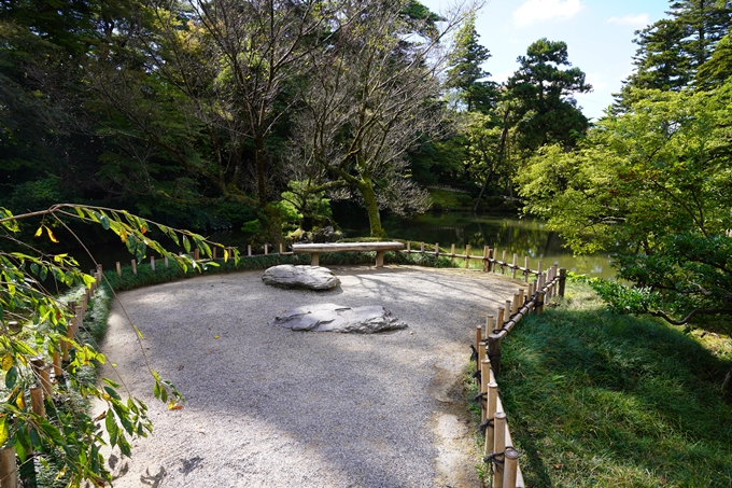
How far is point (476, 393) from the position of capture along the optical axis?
14.3 feet

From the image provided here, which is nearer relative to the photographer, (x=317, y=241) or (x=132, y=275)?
(x=132, y=275)

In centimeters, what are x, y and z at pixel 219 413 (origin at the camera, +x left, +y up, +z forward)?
(139, -160, 405)

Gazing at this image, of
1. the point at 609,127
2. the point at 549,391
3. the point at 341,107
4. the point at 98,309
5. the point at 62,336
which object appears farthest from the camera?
the point at 341,107

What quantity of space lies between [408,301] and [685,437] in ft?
14.7

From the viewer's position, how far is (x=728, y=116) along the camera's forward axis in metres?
7.36

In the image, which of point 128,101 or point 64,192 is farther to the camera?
point 64,192

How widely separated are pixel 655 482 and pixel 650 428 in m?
0.94

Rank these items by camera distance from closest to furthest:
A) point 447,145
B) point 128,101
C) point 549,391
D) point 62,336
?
point 62,336, point 549,391, point 128,101, point 447,145

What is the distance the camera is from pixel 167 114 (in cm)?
1281

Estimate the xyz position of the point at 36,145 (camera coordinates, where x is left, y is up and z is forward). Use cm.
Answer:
(1025, 304, 1330)

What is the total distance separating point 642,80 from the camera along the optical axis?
23422 millimetres

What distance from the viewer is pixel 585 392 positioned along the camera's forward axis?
14.6ft

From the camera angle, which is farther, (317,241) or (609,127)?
(317,241)

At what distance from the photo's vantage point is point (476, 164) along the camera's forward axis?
29891mm

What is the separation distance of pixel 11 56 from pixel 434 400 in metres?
14.4

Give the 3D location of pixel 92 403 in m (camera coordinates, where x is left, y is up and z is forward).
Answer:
(2.70, -1.57, 4.21)

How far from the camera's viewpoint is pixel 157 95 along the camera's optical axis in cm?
1341

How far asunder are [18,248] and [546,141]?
24.4 meters

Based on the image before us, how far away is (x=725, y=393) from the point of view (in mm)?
5070

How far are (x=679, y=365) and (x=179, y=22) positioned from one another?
14576 mm

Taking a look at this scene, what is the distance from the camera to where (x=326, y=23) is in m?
10.5

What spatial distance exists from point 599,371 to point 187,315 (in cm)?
594
